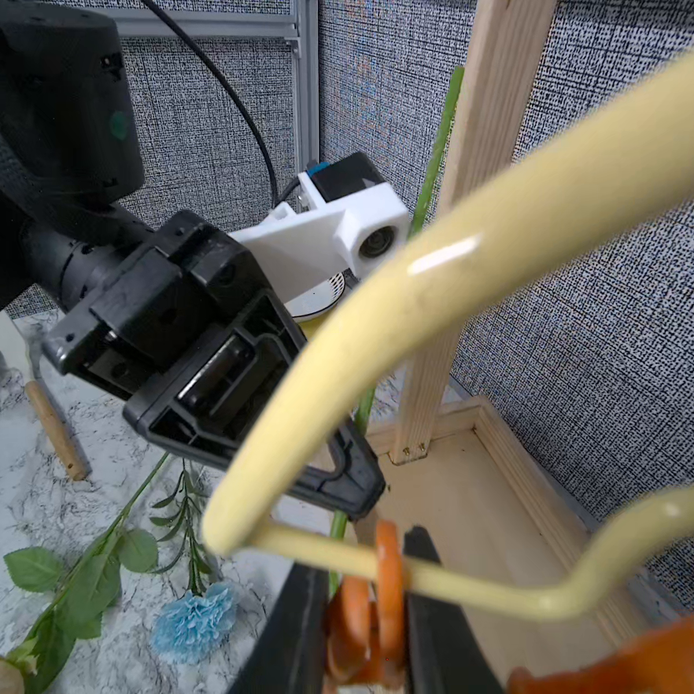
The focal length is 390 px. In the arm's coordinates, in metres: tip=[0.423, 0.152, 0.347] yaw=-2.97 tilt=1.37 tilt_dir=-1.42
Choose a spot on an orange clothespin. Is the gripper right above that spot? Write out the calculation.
Orange clothespin: pixel (366, 644)
Spot straight below the gripper: (365, 559)
Error right in the image: about 0.000 m
Error up in the image: about -0.019 m
Image right, in the arm's axes = (cos(yaw), sin(yaw)) = (cos(-2.97), sin(-2.97)) = (-0.985, -0.171)
Image up, in the arm's axes = (-sin(yaw), cos(yaw)) = (0.171, -0.985)
Move = error right * image right + error up * image up = 0.000 * (-0.985, -0.171) + (-0.019) * (0.171, -0.985) = (-0.003, 0.019) m
New position = tip + move = (0.423, 0.152) + (-0.003, 0.019) = (0.420, 0.171) m
Distance to move = sqrt((-0.003)^2 + 0.019^2) = 0.019 m
Lined up (within 0.02 m)? 0.019 < 0.02, so yes
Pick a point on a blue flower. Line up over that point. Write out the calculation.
Blue flower: pixel (196, 620)
Spot straight below the gripper: (365, 559)
Error right in the image: about -0.118 m
Error up in the image: about 0.077 m (measured in the arm's xy plane; from this camera angle, the point appears below the landing spot)
Image right, in the arm's axes = (cos(yaw), sin(yaw)) = (cos(-2.97), sin(-2.97)) = (-0.985, -0.171)
Image up, in the arm's axes = (-sin(yaw), cos(yaw)) = (0.171, -0.985)
Move = error right * image right + error up * image up = -0.118 * (-0.985, -0.171) + 0.077 * (0.171, -0.985) = (0.129, -0.056) m
New position = tip + move = (0.423, 0.152) + (0.129, -0.056) = (0.552, 0.096) m
Distance to move = sqrt(0.129^2 + (-0.056)^2) = 0.141 m
Lined up to begin with (within 0.02 m)? 0.141 >= 0.02, so no
